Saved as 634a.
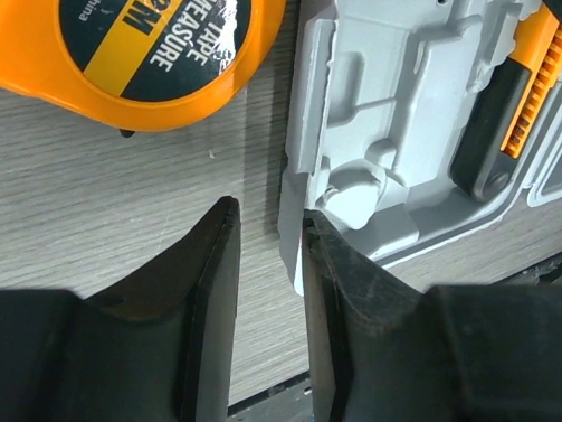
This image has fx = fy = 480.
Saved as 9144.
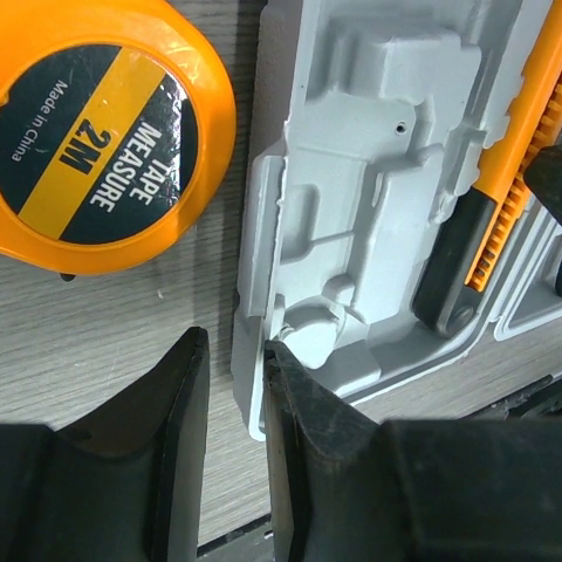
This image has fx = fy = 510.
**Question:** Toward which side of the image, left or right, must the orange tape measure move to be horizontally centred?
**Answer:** right

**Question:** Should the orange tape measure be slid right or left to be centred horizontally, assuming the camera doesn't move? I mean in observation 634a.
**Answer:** right

